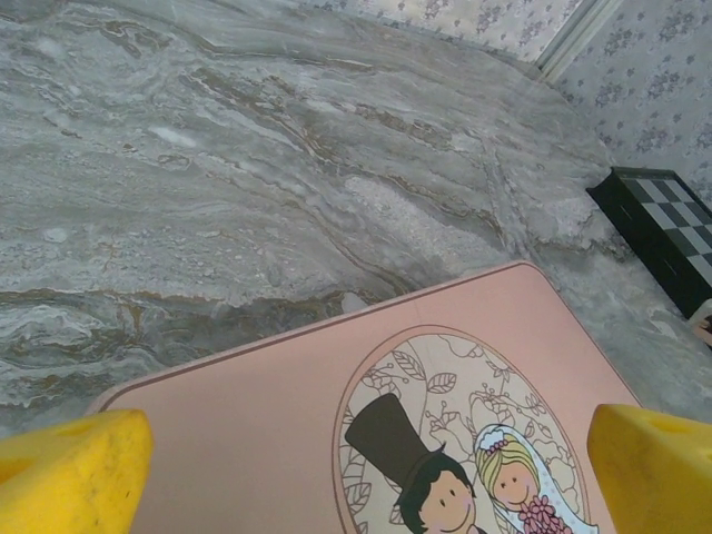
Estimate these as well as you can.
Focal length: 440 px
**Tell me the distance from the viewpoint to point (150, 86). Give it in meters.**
Close to 0.335 meters.

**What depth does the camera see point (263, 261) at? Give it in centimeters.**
It's 28.9 centimeters away.

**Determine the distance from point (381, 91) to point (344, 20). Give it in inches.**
I get 5.5 inches.

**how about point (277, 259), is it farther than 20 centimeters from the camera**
Yep

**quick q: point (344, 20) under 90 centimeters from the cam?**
Yep

